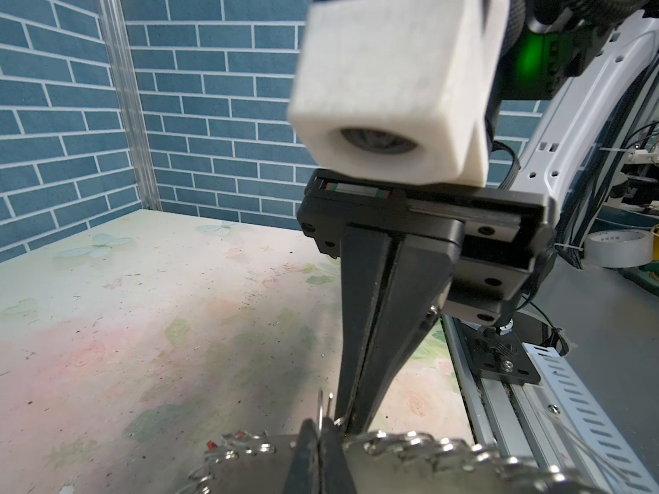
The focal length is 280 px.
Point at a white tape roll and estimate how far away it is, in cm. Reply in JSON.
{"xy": [615, 248], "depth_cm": 53.4}
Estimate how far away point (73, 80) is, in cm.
55.6
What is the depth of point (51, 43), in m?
0.511
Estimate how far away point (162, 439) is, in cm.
23.5
